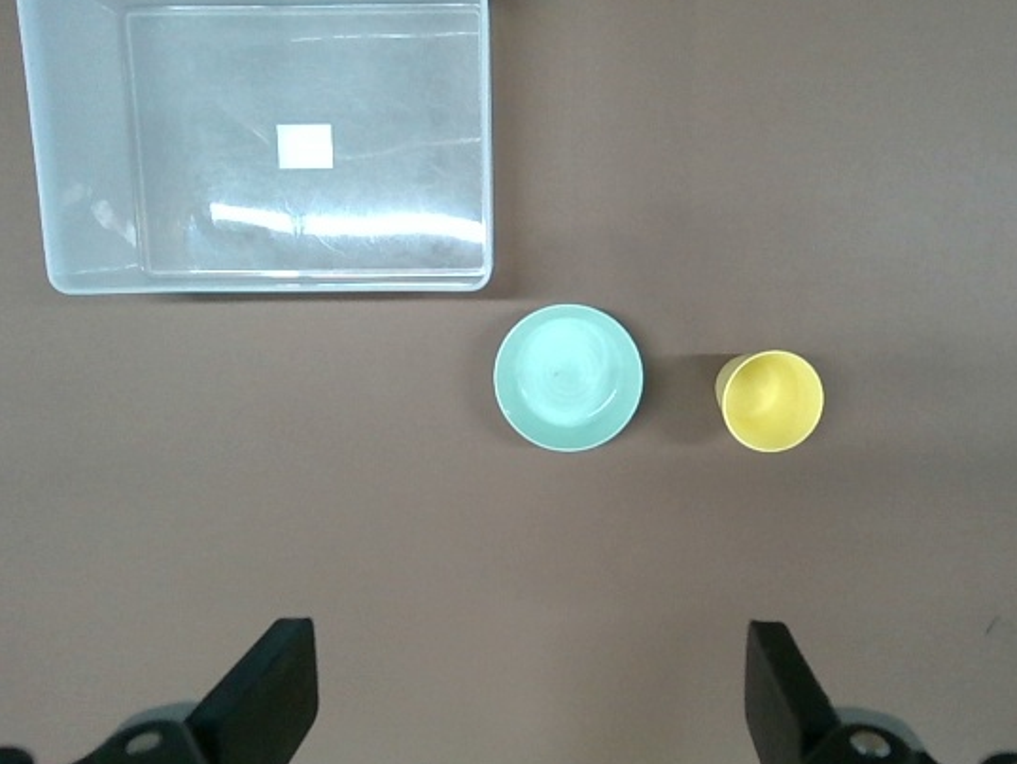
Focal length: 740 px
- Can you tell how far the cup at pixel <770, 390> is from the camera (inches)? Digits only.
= 24.4
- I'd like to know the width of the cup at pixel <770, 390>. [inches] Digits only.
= 3.4
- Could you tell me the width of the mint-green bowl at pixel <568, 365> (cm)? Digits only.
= 12.1
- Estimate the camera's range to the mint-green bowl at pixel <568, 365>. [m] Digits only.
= 0.630
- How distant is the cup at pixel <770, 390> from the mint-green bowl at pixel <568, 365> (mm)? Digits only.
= 173
